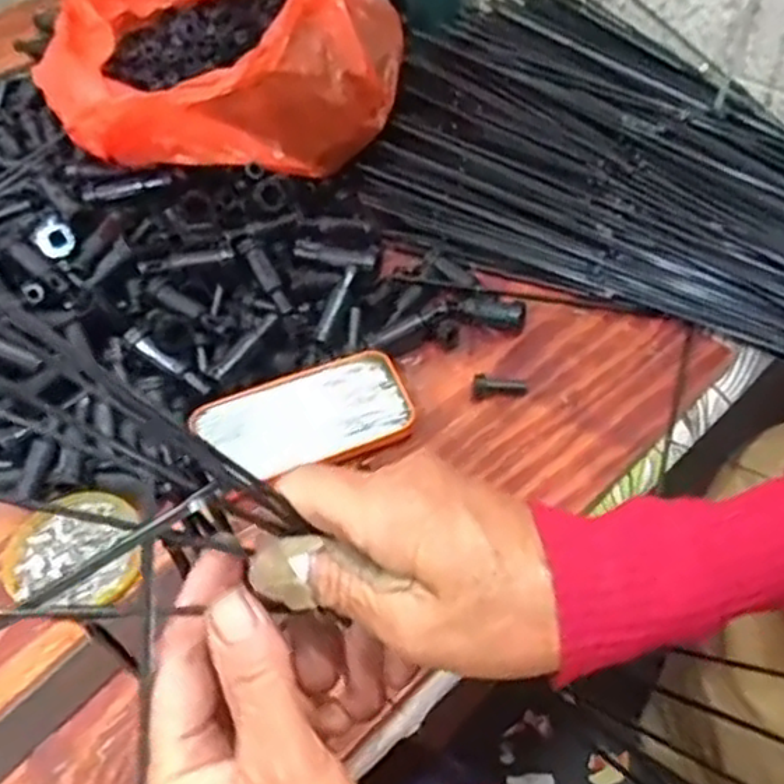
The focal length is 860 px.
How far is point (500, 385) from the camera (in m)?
0.61
